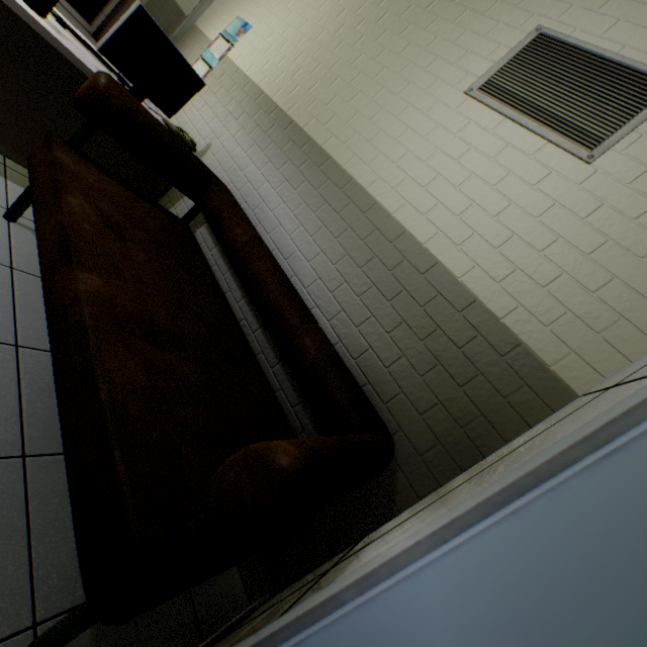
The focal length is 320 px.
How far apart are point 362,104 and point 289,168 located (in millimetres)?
583

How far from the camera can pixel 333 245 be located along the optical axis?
5.90ft

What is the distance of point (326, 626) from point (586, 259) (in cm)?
147

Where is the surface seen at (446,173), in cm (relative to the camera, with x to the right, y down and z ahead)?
(62, -75, 162)

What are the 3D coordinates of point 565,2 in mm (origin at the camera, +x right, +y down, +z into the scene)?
(1201, -1592, 1604)

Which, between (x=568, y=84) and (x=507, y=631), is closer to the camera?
(x=507, y=631)

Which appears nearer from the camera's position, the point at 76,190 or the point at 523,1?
the point at 76,190

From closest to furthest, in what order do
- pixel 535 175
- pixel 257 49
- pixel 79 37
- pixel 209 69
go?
pixel 535 175 < pixel 79 37 < pixel 257 49 < pixel 209 69

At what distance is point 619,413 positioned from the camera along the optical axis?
0.47 m

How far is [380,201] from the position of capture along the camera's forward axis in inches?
68.7

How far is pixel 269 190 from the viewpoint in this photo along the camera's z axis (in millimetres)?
2135

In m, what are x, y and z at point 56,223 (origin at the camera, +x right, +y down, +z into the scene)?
(-1.04, -0.39, 1.25)

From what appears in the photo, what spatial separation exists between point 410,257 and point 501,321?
20.0 inches

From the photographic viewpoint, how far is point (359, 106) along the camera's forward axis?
2.00 m

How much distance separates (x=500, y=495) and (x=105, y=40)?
8.67 ft

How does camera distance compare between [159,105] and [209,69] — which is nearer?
[159,105]

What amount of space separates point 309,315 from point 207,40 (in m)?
3.15

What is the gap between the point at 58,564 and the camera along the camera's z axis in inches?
39.6

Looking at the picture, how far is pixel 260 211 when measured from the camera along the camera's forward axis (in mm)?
2117

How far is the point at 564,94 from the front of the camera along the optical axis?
4.82ft

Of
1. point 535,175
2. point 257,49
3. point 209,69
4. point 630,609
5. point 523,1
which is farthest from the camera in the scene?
point 209,69

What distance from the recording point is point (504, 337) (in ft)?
4.31

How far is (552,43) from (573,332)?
143 centimetres
